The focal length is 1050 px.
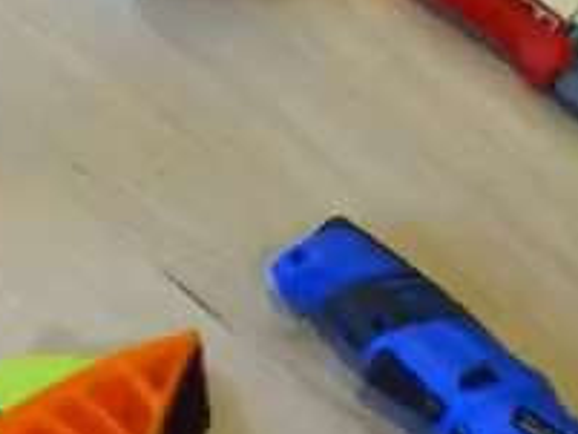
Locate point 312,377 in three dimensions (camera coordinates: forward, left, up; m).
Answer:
(0.422, -0.010, -0.065)

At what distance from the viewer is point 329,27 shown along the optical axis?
0.527 m

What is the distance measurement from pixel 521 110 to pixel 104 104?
0.674ft

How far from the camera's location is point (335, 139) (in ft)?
1.606

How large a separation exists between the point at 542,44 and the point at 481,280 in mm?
137

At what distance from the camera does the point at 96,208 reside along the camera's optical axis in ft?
1.441

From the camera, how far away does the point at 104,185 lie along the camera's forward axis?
0.446 m

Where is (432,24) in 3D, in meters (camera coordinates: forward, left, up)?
(0.548, -0.075, 0.099)

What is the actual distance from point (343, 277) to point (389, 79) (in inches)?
5.68

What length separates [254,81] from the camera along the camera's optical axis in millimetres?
495

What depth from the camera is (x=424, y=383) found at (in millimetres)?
395

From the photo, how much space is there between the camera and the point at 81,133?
1.501ft

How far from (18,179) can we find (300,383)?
13.8cm

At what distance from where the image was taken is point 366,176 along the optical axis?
19.03 inches

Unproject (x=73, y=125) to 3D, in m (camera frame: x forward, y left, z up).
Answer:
(0.458, 0.088, 0.037)

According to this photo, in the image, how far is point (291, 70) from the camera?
0.506 meters
